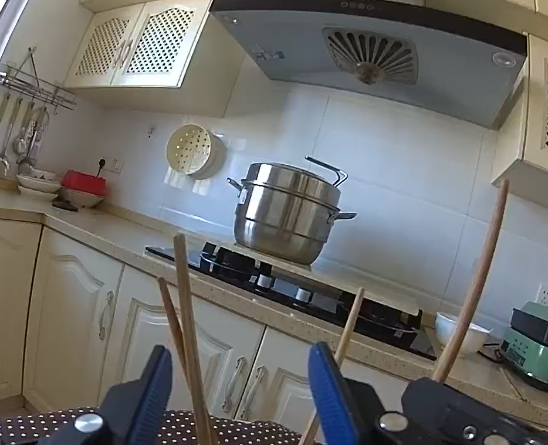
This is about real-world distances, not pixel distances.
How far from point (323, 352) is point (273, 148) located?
133.4 cm

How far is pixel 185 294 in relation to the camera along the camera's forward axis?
17.8 cm

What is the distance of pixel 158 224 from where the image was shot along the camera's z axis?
1.506 m

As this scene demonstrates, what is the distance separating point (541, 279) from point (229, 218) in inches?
47.72

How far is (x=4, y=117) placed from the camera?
1.212 m

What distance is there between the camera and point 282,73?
1.355 m

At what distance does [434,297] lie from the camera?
1.125 meters

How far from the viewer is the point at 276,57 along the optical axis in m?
1.232

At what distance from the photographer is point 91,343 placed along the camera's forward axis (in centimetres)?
88.3

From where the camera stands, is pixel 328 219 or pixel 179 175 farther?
pixel 179 175

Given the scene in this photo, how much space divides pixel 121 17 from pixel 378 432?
5.920 feet

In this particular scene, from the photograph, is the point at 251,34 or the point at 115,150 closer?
the point at 251,34

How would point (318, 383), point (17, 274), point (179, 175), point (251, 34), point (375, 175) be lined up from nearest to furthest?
point (318, 383)
point (17, 274)
point (251, 34)
point (375, 175)
point (179, 175)

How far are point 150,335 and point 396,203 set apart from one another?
2.948ft

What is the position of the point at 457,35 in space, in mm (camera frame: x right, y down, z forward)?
(458, -470, 724)

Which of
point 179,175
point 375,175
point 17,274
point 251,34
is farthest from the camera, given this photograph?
point 179,175

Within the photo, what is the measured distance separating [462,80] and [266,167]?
65.9 cm

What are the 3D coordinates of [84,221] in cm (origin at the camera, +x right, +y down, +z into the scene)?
(-62.4, -1.4, 108.0)

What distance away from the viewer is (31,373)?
0.980 m

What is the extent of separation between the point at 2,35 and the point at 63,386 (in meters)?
1.496

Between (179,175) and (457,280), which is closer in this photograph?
(457,280)

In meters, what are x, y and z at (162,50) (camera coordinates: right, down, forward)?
(-0.413, -0.687, 1.254)

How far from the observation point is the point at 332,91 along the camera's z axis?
1.343 meters
